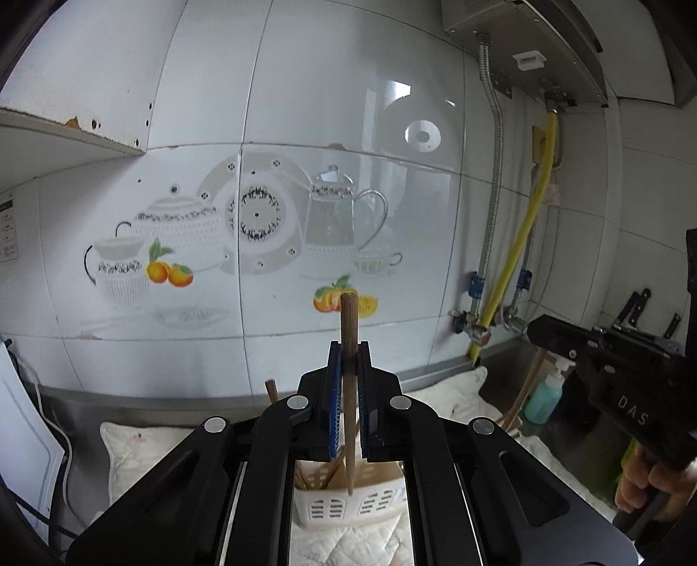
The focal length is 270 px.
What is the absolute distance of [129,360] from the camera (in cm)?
28.1

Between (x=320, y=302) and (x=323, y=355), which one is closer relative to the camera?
(x=320, y=302)

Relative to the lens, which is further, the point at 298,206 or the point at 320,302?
the point at 320,302

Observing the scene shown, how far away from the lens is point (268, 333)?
0.35 meters

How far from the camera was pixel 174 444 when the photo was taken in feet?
0.99

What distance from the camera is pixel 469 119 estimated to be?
361 millimetres

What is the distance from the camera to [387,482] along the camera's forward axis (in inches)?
8.89

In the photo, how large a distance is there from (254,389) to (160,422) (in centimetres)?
17.6

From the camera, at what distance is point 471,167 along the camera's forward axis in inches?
15.42

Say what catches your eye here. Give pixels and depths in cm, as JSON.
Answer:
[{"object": "wooden chopstick", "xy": [350, 392], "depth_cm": 11.6}, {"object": "white slotted utensil holder", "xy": [344, 507], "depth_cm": 23.3}]

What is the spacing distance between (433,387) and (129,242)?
546 mm

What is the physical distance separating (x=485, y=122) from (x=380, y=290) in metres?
0.35

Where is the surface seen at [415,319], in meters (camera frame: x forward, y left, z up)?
(0.446, -0.109, -0.065)

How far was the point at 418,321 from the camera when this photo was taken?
0.45 meters

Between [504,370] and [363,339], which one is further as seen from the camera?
[504,370]

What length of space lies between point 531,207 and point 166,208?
540mm

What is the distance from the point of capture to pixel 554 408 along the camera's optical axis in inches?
17.08

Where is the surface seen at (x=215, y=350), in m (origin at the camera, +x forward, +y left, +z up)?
(0.331, 0.188, -0.096)
